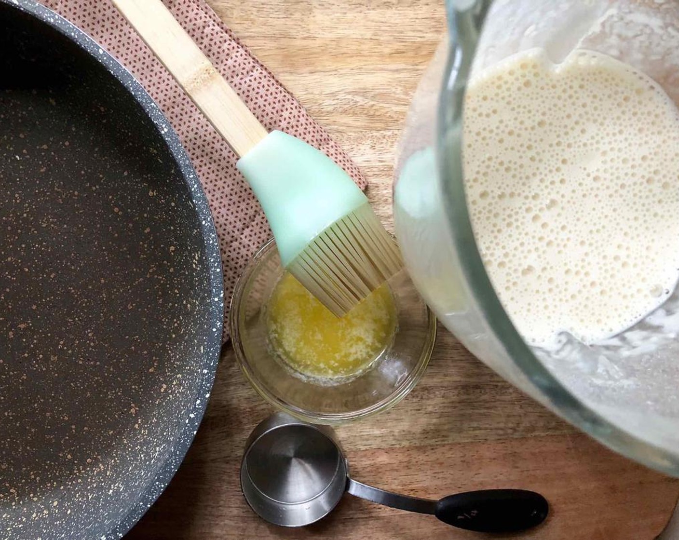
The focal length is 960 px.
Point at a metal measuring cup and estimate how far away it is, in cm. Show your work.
Pixel: (322, 478)
Opposite edges: (243, 461), (542, 521)
Size in the image = sqrt((542 - 243)^2 + (521 - 461)^2) = 305 px
True size ≈ 15.0 cm
Depth = focal length * true size / size in the image = 960 * 15.0 / 305 = 47.2 cm
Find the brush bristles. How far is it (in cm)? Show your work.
Pixel: (347, 261)
Opposite edges: (309, 290), (387, 232)
Size in the image = sqrt((387 - 309)^2 + (290 - 232)^2) = 97 px
True size ≈ 4.5 cm
Depth = focal length * true size / size in the image = 960 * 4.5 / 97 = 44.5 cm
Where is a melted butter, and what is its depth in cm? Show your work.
Pixel: (326, 330)
Opposite edges: (267, 324), (392, 337)
Size in the image = sqrt((392 - 267)^2 + (337 - 324)^2) = 126 px
True size ≈ 6.3 cm
Depth = focal length * true size / size in the image = 960 * 6.3 / 126 = 48.0 cm
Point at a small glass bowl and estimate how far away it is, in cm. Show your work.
Pixel: (346, 390)
Opposite edges: (232, 329), (422, 374)
Size in the image = sqrt((422 - 232)^2 + (374 - 329)^2) = 195 px
True size ≈ 9.6 cm
Depth = focal length * true size / size in the image = 960 * 9.6 / 195 = 47.3 cm
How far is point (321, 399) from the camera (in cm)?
47.8
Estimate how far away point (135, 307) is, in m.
0.490
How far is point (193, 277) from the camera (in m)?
0.473
